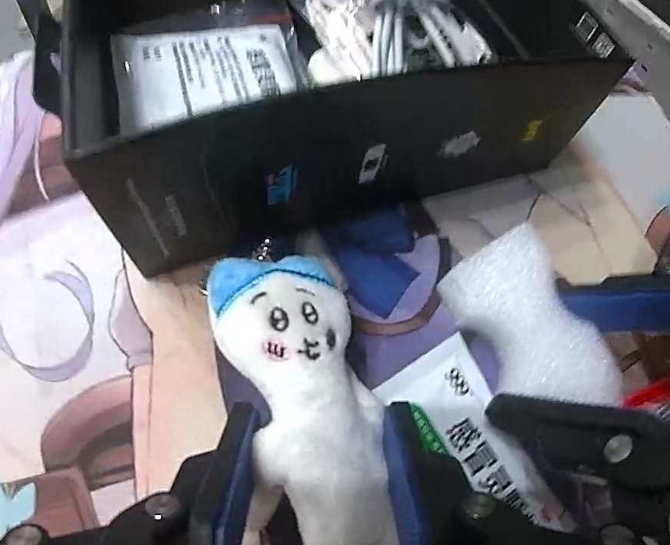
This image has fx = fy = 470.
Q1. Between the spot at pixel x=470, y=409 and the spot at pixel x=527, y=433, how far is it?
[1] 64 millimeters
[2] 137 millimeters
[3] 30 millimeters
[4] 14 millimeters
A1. [3] 30 millimeters

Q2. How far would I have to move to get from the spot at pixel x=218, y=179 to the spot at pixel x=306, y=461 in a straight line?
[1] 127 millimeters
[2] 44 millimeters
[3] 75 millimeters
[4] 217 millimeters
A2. [3] 75 millimeters

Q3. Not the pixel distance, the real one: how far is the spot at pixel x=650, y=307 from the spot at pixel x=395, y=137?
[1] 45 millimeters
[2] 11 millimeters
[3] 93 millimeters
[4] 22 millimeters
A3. [3] 93 millimeters

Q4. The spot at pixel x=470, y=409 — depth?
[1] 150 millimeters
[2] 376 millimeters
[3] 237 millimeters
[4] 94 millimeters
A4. [1] 150 millimeters

